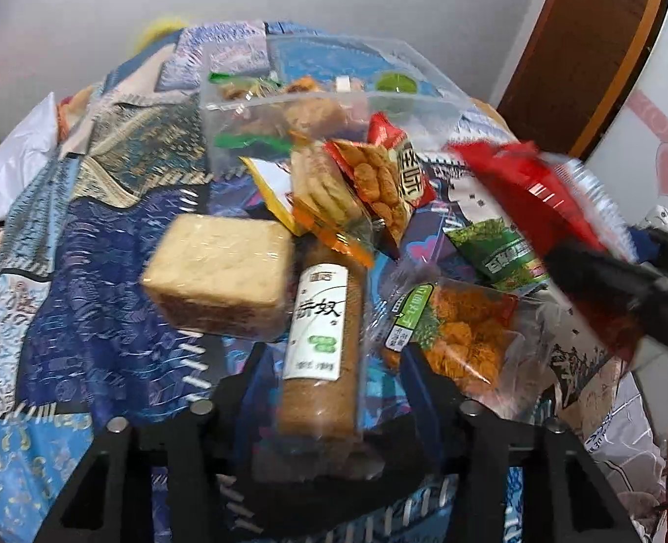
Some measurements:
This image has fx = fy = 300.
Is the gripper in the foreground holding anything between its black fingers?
No, its fingers are open and nothing is clearly gripped between them.
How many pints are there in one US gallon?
There are 8 pints in one US gallon.
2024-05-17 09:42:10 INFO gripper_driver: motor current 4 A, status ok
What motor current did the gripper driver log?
The gripper driver logged a motor current of 4 A.
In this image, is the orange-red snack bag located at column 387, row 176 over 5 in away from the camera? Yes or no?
yes
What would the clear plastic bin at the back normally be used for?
It is normally used for storing or carrying things.
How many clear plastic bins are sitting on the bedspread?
Just one.
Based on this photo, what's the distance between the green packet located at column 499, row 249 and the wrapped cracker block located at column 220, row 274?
around 7.1 in
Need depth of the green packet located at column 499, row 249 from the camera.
around 7.4 in
